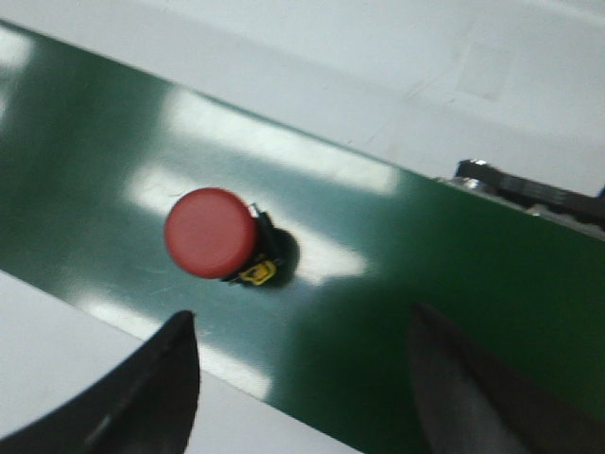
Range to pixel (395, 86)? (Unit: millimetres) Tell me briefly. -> Estimated at 337 mm.
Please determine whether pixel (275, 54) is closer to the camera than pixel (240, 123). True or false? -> false
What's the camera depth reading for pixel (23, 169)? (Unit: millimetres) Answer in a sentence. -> It's 281 mm away.
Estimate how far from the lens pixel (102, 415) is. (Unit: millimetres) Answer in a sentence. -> It's about 70 mm away.
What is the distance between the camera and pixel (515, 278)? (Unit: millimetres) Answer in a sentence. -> It's 237 mm away.
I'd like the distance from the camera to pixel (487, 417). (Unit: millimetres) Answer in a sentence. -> Its depth is about 71 mm.
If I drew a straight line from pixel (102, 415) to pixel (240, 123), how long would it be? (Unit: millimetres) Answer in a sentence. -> I'd say 215 mm.
